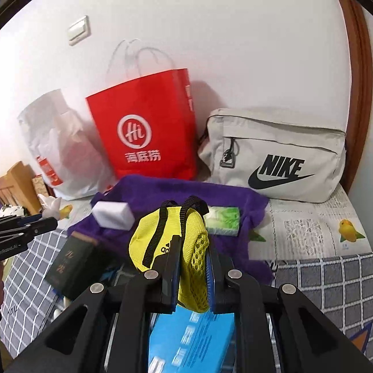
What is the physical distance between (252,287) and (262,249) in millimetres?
240

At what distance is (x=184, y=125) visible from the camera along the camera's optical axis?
0.360 metres

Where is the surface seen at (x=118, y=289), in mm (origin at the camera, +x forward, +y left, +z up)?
(69, 32, -48)

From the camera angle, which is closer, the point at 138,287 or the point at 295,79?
the point at 138,287

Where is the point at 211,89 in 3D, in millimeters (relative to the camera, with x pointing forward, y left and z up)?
(406, -62, 253)

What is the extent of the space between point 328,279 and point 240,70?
482 mm

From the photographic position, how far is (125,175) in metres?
0.472

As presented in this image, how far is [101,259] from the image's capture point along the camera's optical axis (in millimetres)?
272

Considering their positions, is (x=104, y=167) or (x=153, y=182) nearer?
(x=153, y=182)

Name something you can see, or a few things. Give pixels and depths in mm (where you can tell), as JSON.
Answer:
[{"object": "blue box", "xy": [189, 338], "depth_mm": 136}, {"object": "white sponge block", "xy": [113, 215], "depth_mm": 310}, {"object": "grey checked cloth", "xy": [338, 284]}]

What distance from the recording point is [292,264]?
0.724 feet

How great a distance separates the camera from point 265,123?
316 mm

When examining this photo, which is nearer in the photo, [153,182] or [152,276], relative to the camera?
[152,276]

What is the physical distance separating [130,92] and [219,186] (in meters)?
0.276

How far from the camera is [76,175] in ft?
1.351

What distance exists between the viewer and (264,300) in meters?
0.059

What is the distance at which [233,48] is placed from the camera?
1.078 feet

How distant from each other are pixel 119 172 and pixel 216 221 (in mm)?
315
